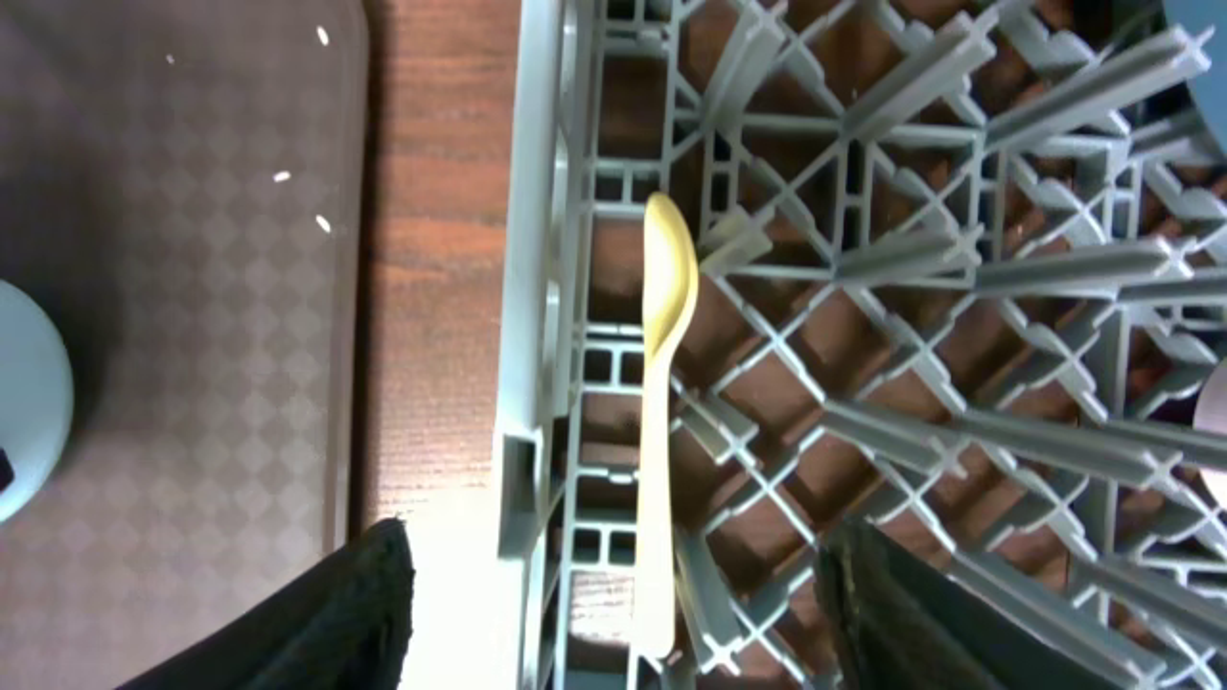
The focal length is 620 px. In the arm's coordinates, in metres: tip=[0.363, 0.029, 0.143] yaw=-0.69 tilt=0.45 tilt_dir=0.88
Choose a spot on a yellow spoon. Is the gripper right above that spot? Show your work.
Yellow spoon: pixel (671, 265)
Going straight down, the gripper lands at: (609, 439)
Offset right in the image ~ 0.020 m
Offset up in the image ~ 0.063 m
Image right, in the arm's axes = (cos(yaw), sin(yaw)) = (cos(-0.69), sin(-0.69)) = (0.771, -0.637)
Image up, in the arm's axes = (-sin(yaw), cos(yaw)) = (0.637, 0.771)
Move = offset right * image right + offset up * image up = 0.020 * (0.771, -0.637) + 0.063 * (0.637, 0.771) = (0.056, 0.036) m
Target = tip + move = (0.363, 0.029) + (0.056, 0.036) = (0.419, 0.065) m
Distance to move = sqrt(0.056**2 + 0.036**2) = 0.067 m
Lined up (within 0.02 m)? 0.067 >= 0.02, so no
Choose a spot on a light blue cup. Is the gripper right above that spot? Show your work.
Light blue cup: pixel (35, 372)
Going straight down, the gripper lands at: (609, 439)
Offset right in the image ~ -0.214 m
Offset up in the image ~ 0.025 m
Image right, in the arm's axes = (cos(yaw), sin(yaw)) = (cos(-0.69), sin(-0.69)) = (0.771, -0.637)
Image up, in the arm's axes = (-sin(yaw), cos(yaw)) = (0.637, 0.771)
Move = offset right * image right + offset up * image up = -0.214 * (0.771, -0.637) + 0.025 * (0.637, 0.771) = (-0.149, 0.156) m
Target = tip + move = (0.363, 0.029) + (-0.149, 0.156) = (0.214, 0.185) m
Distance to move = sqrt((-0.149)**2 + 0.156**2) = 0.216 m
Lined up (within 0.02 m)? 0.216 >= 0.02, so no
